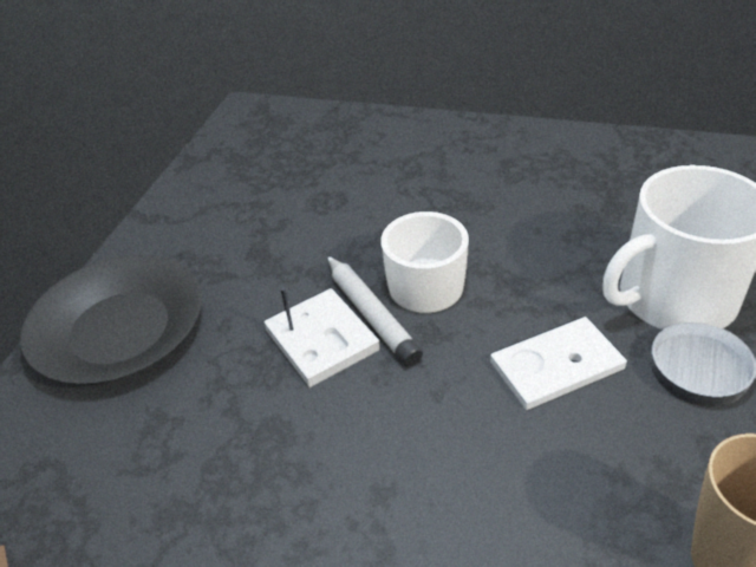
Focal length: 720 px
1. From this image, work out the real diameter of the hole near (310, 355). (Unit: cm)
1.3 cm
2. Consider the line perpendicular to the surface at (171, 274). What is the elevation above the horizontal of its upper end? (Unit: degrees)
62°
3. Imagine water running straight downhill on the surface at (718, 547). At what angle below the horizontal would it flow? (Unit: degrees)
83°
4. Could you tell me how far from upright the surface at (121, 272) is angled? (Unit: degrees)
62°
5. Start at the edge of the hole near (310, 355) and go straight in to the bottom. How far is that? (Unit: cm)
0.6 cm
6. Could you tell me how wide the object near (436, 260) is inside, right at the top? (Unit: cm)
6.0 cm
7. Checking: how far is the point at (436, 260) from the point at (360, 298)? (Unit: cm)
8.3 cm
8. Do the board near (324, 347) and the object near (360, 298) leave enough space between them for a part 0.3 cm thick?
Yes
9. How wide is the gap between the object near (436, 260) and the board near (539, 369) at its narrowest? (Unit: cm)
6.5 cm
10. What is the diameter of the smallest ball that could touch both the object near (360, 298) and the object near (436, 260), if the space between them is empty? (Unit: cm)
1.5 cm
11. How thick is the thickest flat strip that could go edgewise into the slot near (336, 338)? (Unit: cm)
1.2 cm
